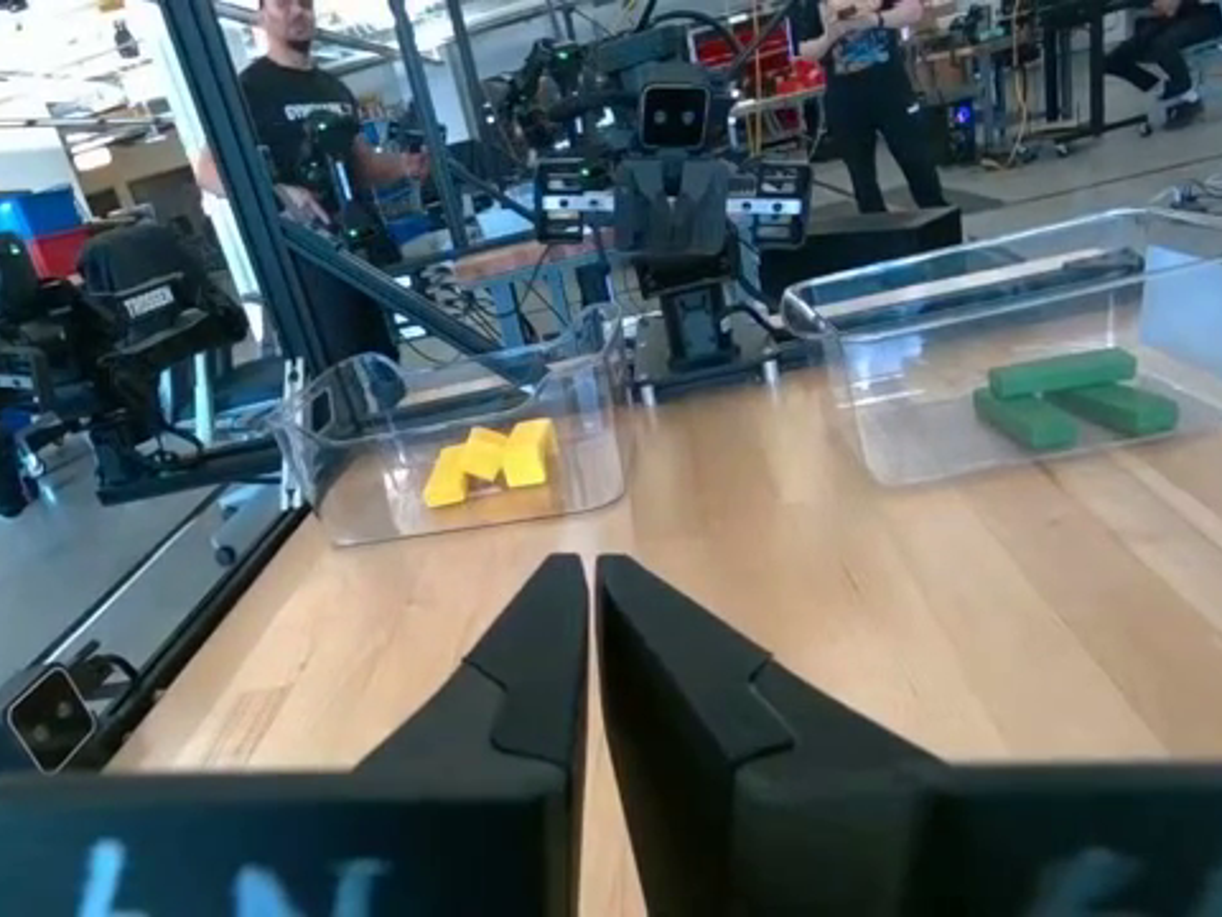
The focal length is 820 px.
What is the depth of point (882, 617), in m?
0.373
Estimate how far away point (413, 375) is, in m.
0.742
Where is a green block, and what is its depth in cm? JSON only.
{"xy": [1095, 368], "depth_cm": 45.7}
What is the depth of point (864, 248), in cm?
235.5
